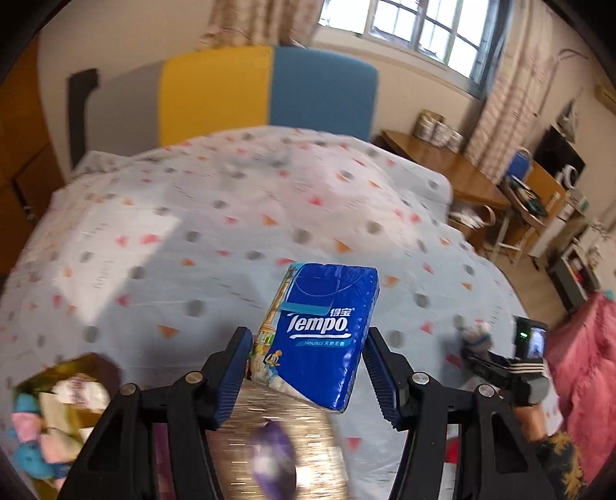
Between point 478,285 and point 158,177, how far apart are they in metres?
0.852

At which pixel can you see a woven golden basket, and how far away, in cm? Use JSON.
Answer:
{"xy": [266, 419], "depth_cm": 17.3}

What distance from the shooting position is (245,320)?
331mm

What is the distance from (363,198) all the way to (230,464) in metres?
0.488

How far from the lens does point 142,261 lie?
1.194 ft

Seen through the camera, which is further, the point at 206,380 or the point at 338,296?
the point at 338,296

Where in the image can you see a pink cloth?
[585,358]

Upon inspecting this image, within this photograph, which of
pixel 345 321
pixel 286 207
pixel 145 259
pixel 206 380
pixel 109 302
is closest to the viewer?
pixel 206 380

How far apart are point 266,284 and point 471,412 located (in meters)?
0.341

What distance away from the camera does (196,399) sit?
64mm

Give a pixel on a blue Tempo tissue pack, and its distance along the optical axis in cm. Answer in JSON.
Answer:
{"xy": [318, 335], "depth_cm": 9.7}

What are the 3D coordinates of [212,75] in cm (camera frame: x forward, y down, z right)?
(52.2, -61.7, -29.9)

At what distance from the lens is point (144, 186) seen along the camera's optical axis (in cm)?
46.3

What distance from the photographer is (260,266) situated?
0.399m

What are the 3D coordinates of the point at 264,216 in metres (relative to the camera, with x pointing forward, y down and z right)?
(0.486, -0.111, -0.087)

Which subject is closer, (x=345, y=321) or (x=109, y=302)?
(x=345, y=321)

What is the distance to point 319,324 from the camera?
0.100 metres

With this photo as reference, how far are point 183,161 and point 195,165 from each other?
5.4cm

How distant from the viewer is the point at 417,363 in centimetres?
32.4

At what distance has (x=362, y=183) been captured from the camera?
0.508 m

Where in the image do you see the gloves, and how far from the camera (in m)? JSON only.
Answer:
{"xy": [476, 335], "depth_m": 0.317}
